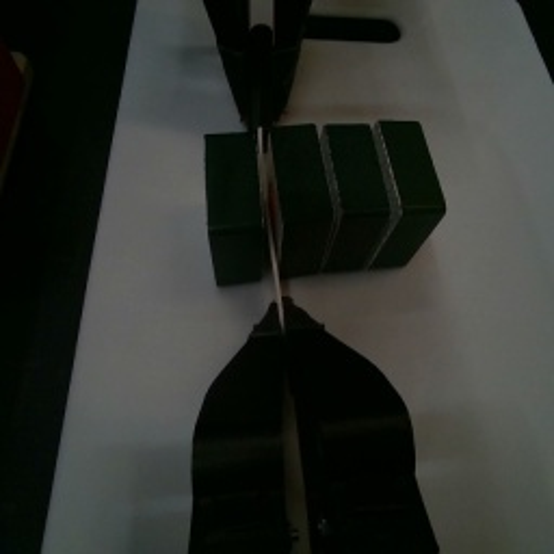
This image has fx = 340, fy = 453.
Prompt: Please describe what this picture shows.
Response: In a dimly lit scene, a black gripper holds a thin blade between dark green block-shaped pieces arranged in a row on a white surface.

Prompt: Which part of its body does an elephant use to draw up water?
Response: Its trunk

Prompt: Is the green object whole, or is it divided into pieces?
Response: Divided into pieces

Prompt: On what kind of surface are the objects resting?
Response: A flat white surface

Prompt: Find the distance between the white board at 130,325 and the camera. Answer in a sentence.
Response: Judging by eye, the white board at 130,325 is 15.5 centimetres from the camera.

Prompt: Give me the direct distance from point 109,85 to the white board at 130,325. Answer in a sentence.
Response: As the crow flies, point 109,85 to the white board at 130,325 is 11.7 centimetres.

